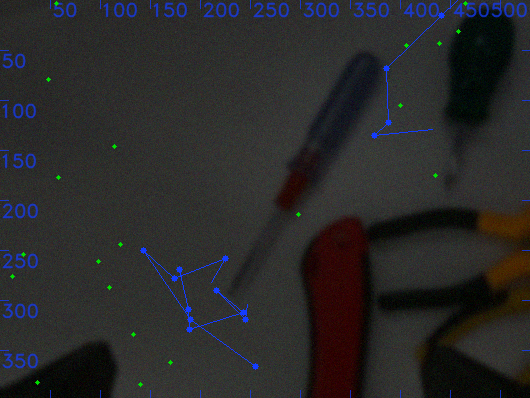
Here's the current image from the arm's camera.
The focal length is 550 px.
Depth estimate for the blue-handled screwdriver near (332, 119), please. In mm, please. 317mm
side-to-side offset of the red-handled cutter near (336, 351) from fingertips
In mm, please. right by 39mm
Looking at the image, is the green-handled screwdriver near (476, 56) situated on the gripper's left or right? right
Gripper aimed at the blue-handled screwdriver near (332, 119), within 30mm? no
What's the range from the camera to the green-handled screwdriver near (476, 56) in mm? 290mm
